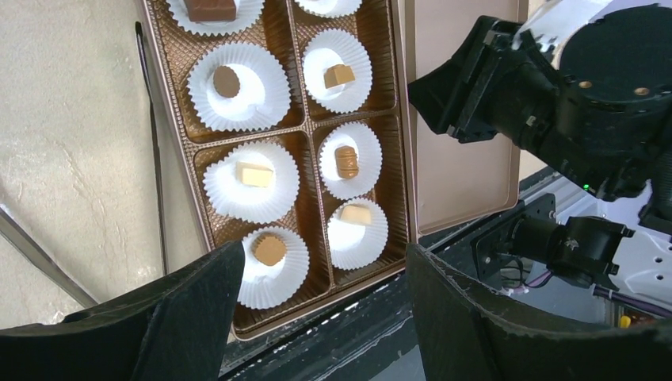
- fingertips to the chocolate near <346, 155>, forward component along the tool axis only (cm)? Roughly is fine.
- 18 centimeters.
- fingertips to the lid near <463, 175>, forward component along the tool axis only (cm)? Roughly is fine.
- 24 centimeters.
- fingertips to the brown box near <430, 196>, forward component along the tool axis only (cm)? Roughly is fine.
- 21 centimeters.
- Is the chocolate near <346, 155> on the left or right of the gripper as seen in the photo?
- Right.
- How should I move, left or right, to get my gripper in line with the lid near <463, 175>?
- Right.
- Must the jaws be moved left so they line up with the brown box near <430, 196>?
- Nope.
